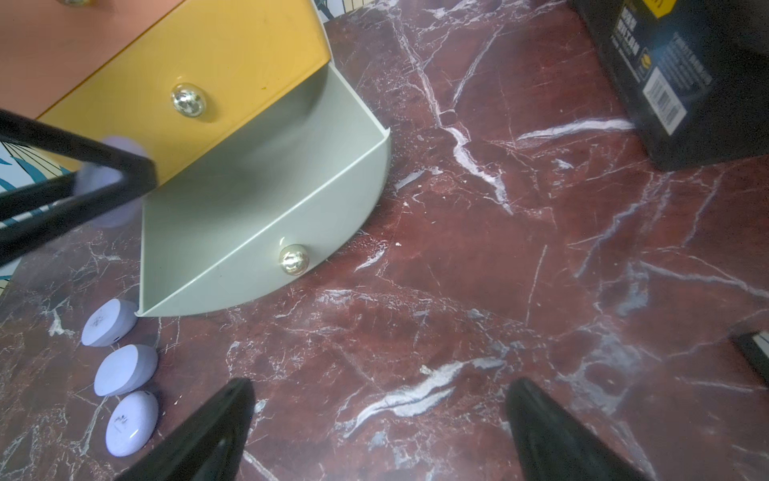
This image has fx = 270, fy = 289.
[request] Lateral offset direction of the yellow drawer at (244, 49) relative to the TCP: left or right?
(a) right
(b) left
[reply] b
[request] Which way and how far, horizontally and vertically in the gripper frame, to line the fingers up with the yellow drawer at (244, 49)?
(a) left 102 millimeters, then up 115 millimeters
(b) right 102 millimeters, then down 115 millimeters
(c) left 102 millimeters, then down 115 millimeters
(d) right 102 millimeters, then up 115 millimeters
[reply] a
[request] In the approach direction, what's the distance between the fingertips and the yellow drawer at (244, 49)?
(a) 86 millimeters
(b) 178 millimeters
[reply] b
